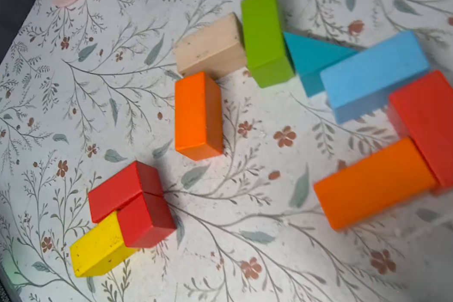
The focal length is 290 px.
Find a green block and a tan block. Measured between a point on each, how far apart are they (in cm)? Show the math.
Green block: at (263, 18), depth ~ 22.0 cm
Tan block: at (211, 50), depth ~ 23.4 cm
Offset across the image ~ 4.4 cm
Depth offset = 23.4 - 22.0 = 1.4 cm
Distance = sqrt(offset across the image**2 + depth offset**2) = sqrt(4.4**2 + 1.4**2) = 4.6 cm
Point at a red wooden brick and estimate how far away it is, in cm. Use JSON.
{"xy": [429, 115], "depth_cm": 16.2}
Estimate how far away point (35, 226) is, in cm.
31.8
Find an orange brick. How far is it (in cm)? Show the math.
Position in the image: (200, 142)
Edge pixels: (175, 116), (221, 116)
Size in pixels = 221 - 175 = 46 px
True size ~ 3.8 cm
Distance = focal length * true size / size in pixels = 290 * 3.8 / 46 = 24.0 cm
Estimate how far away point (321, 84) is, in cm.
21.1
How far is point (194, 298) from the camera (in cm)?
22.6
